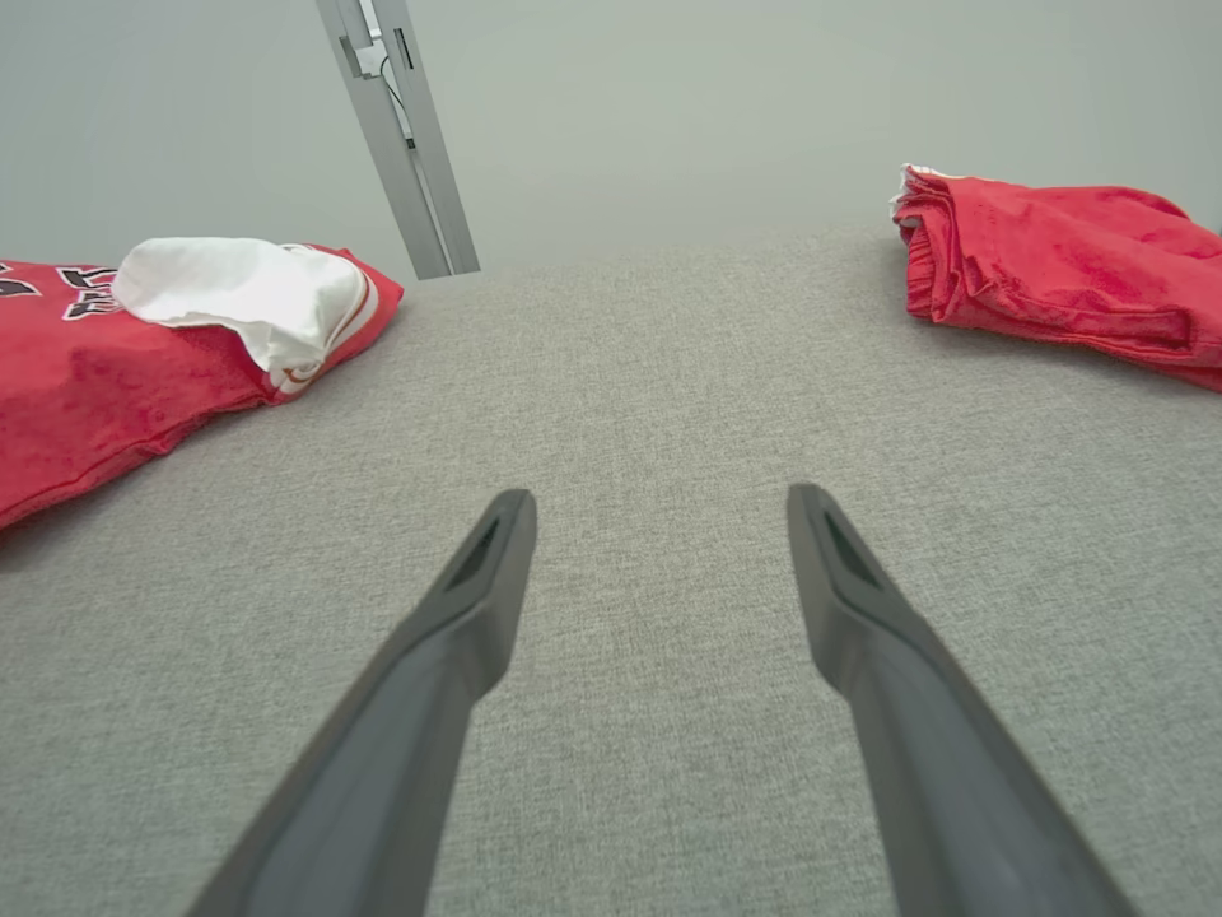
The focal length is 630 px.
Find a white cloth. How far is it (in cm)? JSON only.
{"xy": [284, 294], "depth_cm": 28.9}
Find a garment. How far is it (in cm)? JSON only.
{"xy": [1064, 265], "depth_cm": 26.9}
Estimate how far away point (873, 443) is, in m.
0.239
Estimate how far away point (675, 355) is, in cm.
30.0
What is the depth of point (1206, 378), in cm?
24.5
